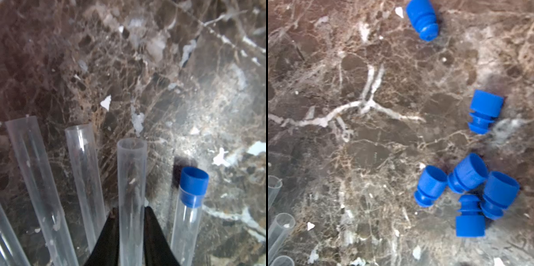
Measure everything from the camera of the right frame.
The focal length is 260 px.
[request] What's the camera's distance to the loose stoppers at (467, 172)? Use a full sentence.
[reply] Judging by eye, the loose stoppers at (467, 172) are 0.133 m from the camera.
[request] Next: overall length of the loose stoppers at (467, 172). Use a full sentence.
[reply] The real-world length of the loose stoppers at (467, 172) comes to approximately 0.022 m.
